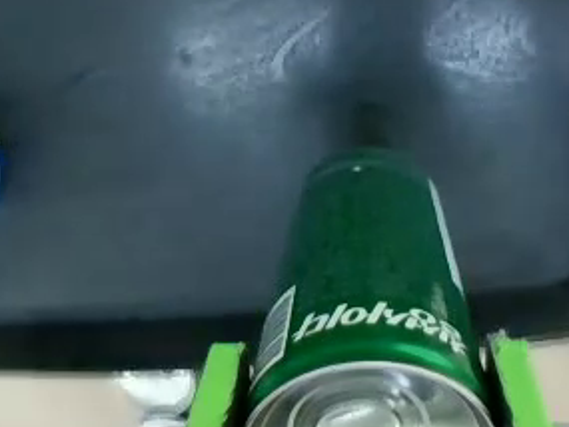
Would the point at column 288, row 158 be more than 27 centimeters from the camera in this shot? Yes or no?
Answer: yes
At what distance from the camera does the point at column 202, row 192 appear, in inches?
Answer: That's 13.8 inches.
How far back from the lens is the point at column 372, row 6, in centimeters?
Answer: I'd estimate 30.9 centimeters.
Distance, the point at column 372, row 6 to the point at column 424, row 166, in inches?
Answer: I get 3.1 inches.
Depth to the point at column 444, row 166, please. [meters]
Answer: 0.331 meters from the camera.
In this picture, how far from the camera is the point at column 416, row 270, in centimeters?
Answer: Somewhere near 15.2 centimeters.
